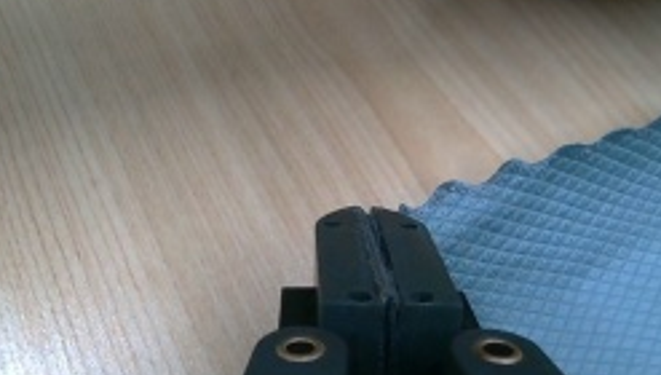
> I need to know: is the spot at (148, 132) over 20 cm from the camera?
no
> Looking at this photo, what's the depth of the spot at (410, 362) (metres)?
0.075 m
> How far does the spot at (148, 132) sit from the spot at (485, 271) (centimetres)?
8.4 cm
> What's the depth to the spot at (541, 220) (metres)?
0.131 m
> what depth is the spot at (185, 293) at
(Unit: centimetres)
11.8 cm
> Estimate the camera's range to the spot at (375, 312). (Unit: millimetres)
76 mm
